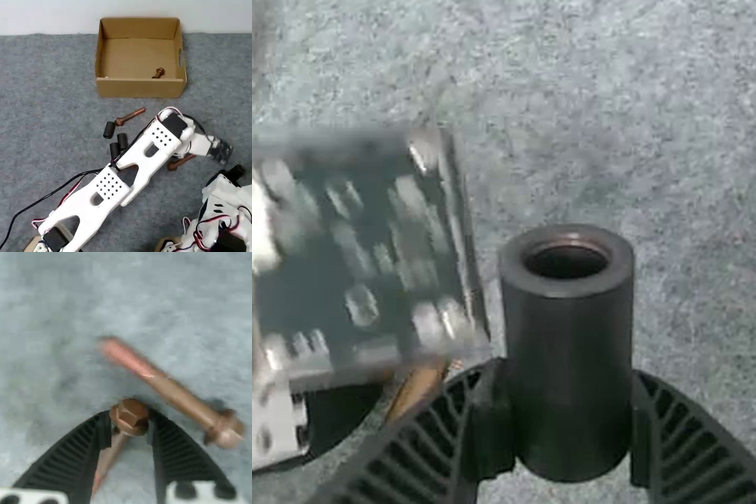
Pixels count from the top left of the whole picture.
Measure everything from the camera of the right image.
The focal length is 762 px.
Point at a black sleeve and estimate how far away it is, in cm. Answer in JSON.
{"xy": [567, 338], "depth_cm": 11.0}
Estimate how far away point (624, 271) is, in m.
0.112
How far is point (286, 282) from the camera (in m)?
0.120
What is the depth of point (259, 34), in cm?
32.1
